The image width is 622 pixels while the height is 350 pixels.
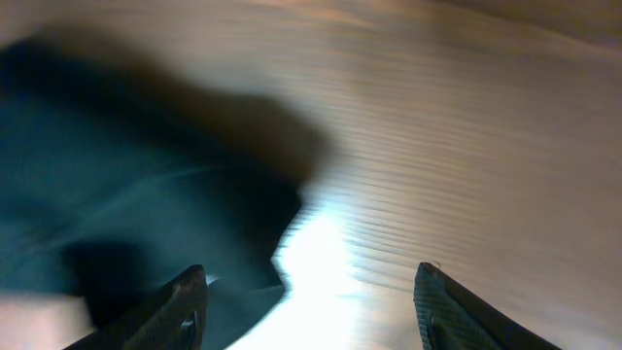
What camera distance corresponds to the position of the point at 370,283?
22.8cm

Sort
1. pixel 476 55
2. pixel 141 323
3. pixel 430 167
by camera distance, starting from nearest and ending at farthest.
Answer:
pixel 141 323 < pixel 476 55 < pixel 430 167

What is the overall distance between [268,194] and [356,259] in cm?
7.8

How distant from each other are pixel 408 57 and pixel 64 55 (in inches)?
8.51

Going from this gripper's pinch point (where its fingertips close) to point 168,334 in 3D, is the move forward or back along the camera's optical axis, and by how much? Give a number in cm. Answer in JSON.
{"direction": "back", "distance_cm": 2.1}

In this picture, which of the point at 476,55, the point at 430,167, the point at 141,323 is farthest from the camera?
the point at 430,167

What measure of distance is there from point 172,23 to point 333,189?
0.143 meters

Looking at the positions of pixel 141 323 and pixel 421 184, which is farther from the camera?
pixel 421 184

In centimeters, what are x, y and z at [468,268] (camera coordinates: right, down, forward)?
(11.1, 6.6, 21.7)

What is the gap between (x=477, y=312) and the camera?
0.066 m

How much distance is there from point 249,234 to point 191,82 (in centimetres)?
10.2

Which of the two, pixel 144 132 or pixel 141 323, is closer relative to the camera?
pixel 141 323

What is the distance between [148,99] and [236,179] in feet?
0.261

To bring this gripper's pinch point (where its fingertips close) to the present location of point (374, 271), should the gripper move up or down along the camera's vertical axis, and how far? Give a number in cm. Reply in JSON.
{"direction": "down", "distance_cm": 3.5}

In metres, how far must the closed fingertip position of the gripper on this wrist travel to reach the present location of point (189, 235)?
0.112

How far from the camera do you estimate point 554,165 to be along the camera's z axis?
192 millimetres

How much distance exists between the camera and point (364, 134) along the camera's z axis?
0.198m

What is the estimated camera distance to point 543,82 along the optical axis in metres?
0.179

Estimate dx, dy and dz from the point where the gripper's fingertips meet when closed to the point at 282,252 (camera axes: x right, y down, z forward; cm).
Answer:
(-1.8, 2.2, 13.3)

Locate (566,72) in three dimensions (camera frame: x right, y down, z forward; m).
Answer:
(0.146, -0.057, 0.177)

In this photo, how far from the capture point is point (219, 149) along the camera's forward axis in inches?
8.03

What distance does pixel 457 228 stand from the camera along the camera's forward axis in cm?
21.0

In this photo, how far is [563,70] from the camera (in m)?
0.177

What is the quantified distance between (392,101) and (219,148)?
0.370ft

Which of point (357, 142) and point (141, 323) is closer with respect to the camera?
point (141, 323)

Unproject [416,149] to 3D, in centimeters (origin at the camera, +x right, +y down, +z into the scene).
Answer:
(6.8, -1.5, 19.7)

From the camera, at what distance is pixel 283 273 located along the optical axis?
0.231 meters
